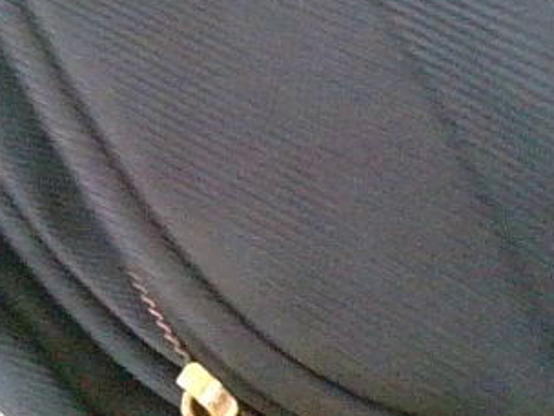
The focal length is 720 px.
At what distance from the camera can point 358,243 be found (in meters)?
0.068

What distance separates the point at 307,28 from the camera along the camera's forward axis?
6.4 cm

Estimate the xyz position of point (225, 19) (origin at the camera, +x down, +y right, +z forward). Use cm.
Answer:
(-1.7, -0.5, 6.4)

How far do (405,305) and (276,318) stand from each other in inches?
0.51

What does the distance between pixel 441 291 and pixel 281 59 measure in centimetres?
2.6

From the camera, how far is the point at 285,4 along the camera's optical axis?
63 millimetres

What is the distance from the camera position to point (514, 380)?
0.230 feet

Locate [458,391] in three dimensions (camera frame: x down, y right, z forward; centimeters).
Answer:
(1.8, 1.7, 7.1)

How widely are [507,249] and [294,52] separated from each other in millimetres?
27

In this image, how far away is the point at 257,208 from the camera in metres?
0.069

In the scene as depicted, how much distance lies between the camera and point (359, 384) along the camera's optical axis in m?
0.072

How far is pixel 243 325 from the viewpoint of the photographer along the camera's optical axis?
7.5 cm

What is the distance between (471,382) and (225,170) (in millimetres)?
31

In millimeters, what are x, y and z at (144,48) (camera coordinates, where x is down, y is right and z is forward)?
(-15, -12, 66)

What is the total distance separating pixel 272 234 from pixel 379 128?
14 millimetres

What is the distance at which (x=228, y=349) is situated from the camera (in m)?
0.075

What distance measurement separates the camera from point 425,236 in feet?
0.220

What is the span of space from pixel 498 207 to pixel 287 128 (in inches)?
0.80
